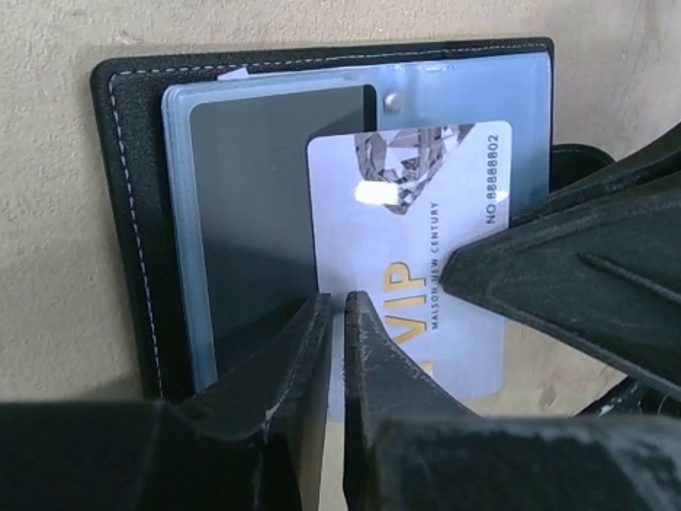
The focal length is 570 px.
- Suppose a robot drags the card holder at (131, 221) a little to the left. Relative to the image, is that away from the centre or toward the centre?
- Away from the centre
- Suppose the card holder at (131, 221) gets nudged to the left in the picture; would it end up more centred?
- No
